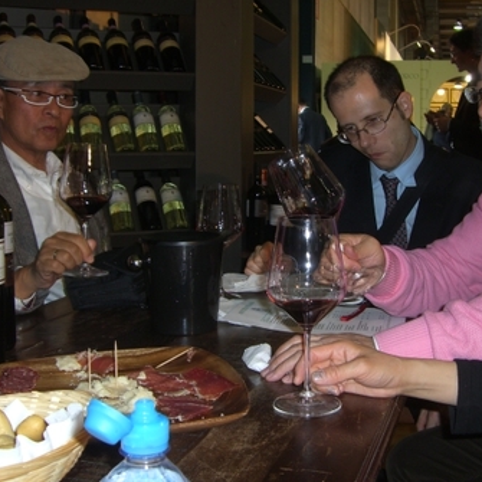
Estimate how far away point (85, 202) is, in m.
1.345
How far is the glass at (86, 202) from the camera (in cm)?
139.2
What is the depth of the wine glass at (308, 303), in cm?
94.4
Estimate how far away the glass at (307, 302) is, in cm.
94.4
